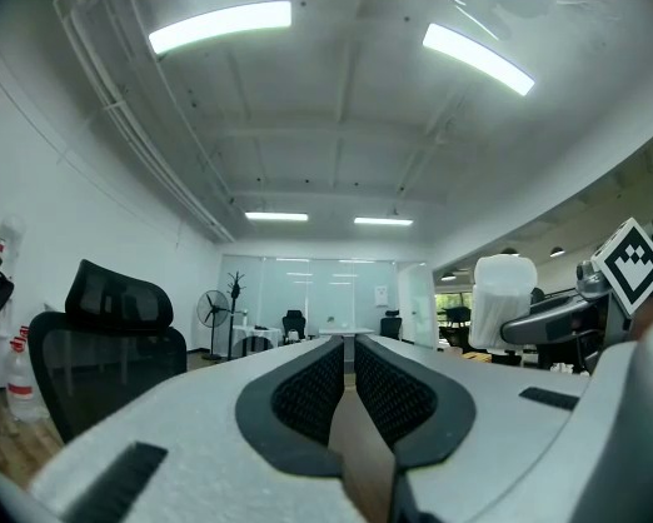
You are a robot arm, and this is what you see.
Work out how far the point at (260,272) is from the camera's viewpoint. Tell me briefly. 4.22 m or so.
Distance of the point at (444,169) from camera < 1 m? no
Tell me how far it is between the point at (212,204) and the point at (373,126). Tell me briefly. Somewhere around 3.49 m.
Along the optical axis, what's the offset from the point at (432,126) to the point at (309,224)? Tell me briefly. Looks like 2.44 m.
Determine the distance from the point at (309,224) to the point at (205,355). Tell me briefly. Somewhere around 3.72 m.
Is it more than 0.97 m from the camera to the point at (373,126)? yes
